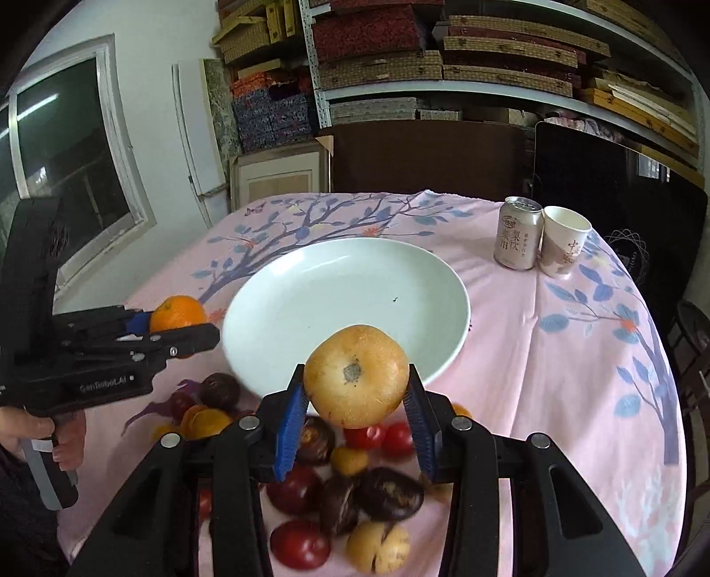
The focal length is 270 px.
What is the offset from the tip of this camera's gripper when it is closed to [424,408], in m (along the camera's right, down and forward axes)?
(0.022, -0.001, -0.043)

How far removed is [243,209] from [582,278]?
75.5 cm

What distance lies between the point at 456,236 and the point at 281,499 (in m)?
0.414

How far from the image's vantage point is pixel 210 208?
52.68 inches

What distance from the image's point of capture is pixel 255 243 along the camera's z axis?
0.487 metres

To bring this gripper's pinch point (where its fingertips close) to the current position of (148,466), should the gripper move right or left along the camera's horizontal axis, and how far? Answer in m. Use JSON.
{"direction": "left", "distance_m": 0.058}

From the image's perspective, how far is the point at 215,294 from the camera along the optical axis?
1.227 feet

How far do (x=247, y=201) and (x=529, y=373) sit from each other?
1493mm

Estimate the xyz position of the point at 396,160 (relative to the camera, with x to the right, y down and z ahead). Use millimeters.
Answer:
(169, -595, 1032)

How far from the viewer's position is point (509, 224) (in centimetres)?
30.2

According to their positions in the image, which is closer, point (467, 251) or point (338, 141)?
point (467, 251)

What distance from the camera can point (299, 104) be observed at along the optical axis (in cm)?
108.9

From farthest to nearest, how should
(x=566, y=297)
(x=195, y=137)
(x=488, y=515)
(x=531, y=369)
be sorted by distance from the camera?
(x=195, y=137), (x=566, y=297), (x=531, y=369), (x=488, y=515)

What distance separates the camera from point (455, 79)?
0.738 metres

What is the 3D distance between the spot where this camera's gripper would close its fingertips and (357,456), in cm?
7.9

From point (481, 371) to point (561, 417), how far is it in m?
0.089

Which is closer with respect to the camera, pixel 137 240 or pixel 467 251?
pixel 467 251

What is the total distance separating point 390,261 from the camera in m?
0.349

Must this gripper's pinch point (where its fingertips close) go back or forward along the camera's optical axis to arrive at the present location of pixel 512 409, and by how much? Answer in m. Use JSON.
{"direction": "forward", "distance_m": 0.060}

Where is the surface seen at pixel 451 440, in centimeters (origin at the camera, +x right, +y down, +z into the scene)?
(2.9, 4.1, 7.2)

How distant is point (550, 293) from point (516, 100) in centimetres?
103.3

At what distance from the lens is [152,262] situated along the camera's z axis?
1084mm

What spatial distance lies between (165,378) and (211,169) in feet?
4.681

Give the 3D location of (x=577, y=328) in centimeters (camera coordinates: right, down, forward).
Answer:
(24.5, 2.8, 23.0)

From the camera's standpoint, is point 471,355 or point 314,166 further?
point 314,166

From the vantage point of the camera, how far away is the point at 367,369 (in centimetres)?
10.1

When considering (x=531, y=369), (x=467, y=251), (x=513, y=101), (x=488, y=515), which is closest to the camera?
(x=488, y=515)
